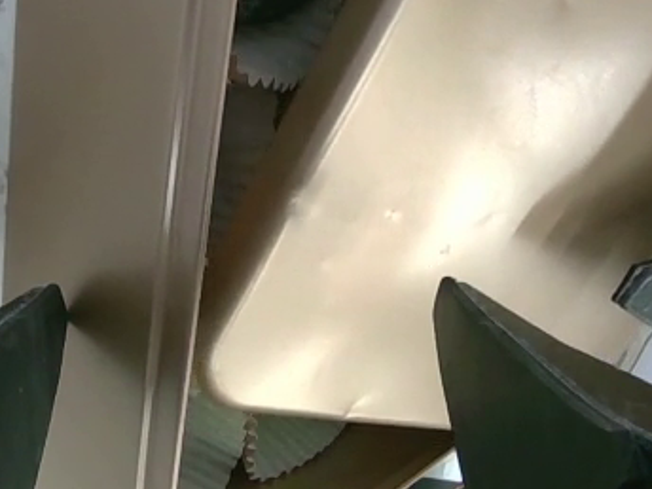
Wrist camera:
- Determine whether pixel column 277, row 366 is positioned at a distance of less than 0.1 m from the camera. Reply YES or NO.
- NO
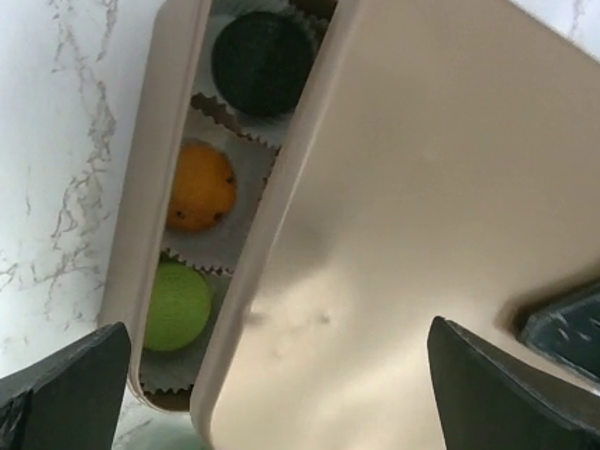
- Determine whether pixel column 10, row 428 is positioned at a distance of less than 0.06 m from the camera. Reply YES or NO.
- NO
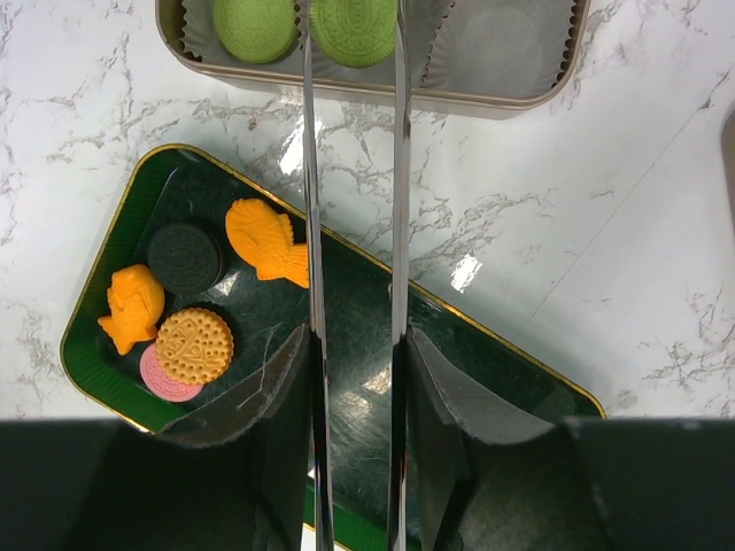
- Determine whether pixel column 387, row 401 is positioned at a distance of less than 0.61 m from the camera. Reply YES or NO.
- YES
